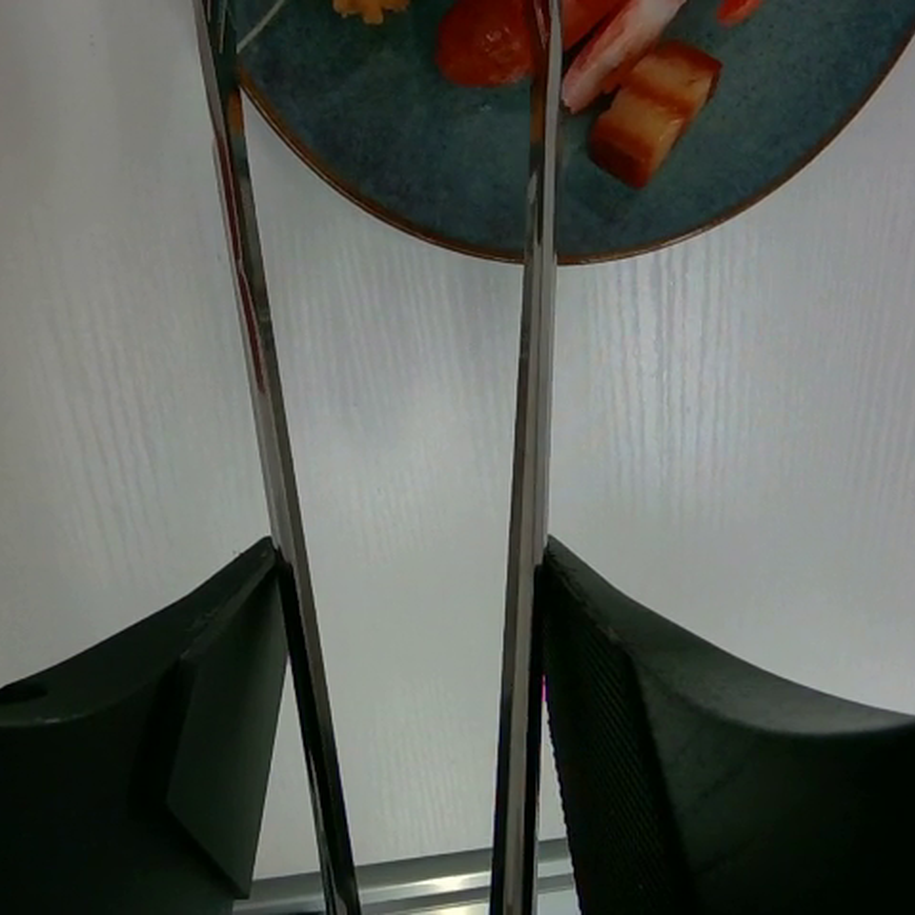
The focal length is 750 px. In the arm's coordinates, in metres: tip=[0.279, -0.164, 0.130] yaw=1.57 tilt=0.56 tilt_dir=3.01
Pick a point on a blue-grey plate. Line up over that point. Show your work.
Blue-grey plate: at (427, 153)
Where the gripper would land: (382, 410)
Error right in the image ≈ 0.013 m
Error up in the image ≈ 0.082 m
Image right, in the arm's axes = (cos(yaw), sin(yaw)) = (cos(1.57), sin(1.57)) = (0.001, 1.000)
Image up, in the arm's axes = (-sin(yaw), cos(yaw)) = (-1.000, 0.001)
Move = error right × image right + error up × image up = 0.013 × (0.001, 1.000) + 0.082 × (-1.000, 0.001) = (-0.082, 0.013) m
Goal = tip + move = (0.279, -0.164) + (-0.082, 0.013) = (0.197, -0.151) m
Distance to move = √((-0.082)² + 0.013²) = 0.083 m
Lined up to begin with (within 0.02 m)? 0.083 ≥ 0.02, so no
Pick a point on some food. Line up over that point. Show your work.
Food: at (670, 84)
Where the gripper would land: (382, 410)
Error right in the image ≈ 0.078 m
Error up in the image ≈ 0.098 m
Image right, in the arm's axes = (cos(yaw), sin(yaw)) = (cos(1.57), sin(1.57)) = (0.001, 1.000)
Image up, in the arm's axes = (-sin(yaw), cos(yaw)) = (-1.000, 0.001)
Move = error right × image right + error up × image up = 0.078 × (0.001, 1.000) + 0.098 × (-1.000, 0.001) = (-0.098, 0.078) m
Goal = tip + move = (0.279, -0.164) + (-0.098, 0.078) = (0.181, -0.086) m
Distance to move = √((-0.098)² + 0.078²) = 0.125 m
Lined up to begin with (within 0.02 m)? 0.125 ≥ 0.02, so no
